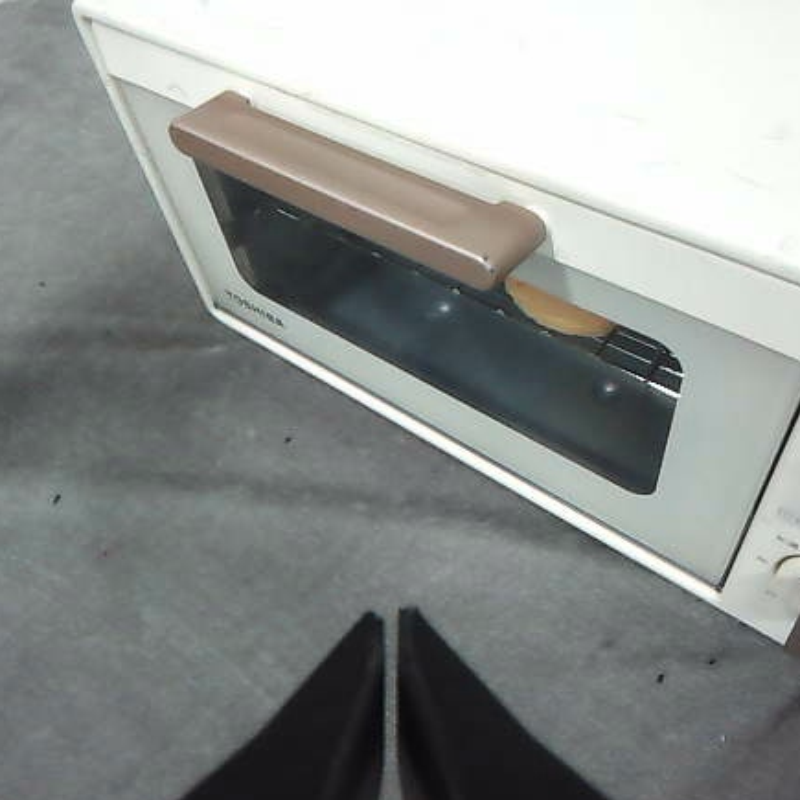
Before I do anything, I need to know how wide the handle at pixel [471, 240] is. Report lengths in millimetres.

24

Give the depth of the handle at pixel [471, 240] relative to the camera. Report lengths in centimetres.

22.8

